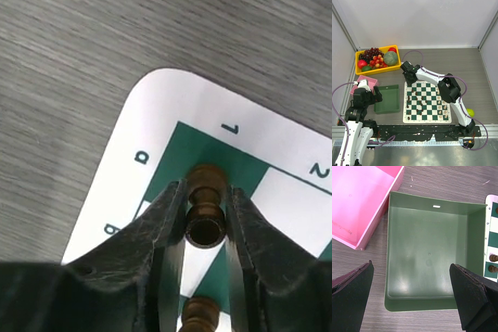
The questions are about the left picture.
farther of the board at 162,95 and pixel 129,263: board at 162,95
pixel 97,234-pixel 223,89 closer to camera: pixel 223,89
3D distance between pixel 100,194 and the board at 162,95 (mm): 49
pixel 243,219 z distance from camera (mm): 107
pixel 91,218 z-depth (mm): 178
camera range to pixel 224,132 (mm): 150
